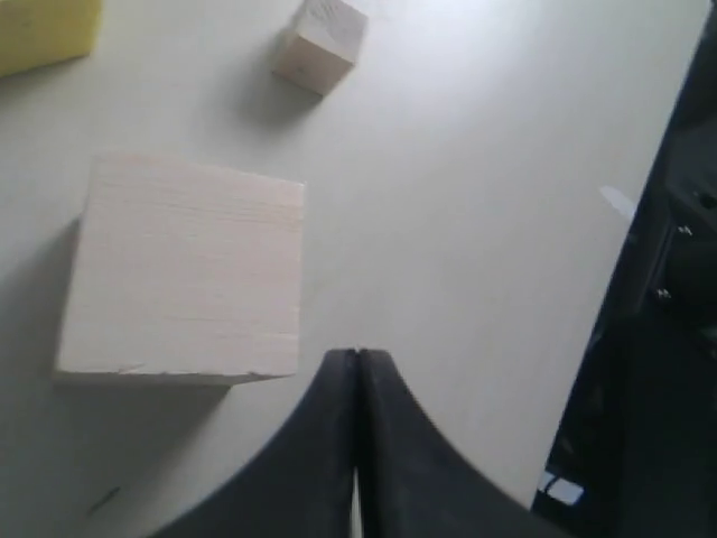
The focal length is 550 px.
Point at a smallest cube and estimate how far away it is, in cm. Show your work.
Location: (325, 36)
Endpoints: (291, 27), (355, 62)
Size in pixels = √((355 − 291)² + (62 − 27)²) = 73 px
True size ≈ 4.0 cm
Distance from the camera = focal length × true size ÷ size in pixels = 550 × 4.0 ÷ 73 = 30.1 cm
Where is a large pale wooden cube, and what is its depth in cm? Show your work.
Location: (185, 285)
Endpoints: (74, 266), (299, 274)
Size in pixels = √((299 − 74)² + (274 − 266)²) = 225 px
True size ≈ 7.9 cm
Distance from the camera = focal length × true size ÷ size in pixels = 550 × 7.9 ÷ 225 = 19.3 cm
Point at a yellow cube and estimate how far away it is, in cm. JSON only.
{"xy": [43, 33], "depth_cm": 24.8}
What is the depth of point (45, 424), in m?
0.234
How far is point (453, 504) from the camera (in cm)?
6.4
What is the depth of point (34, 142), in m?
0.262
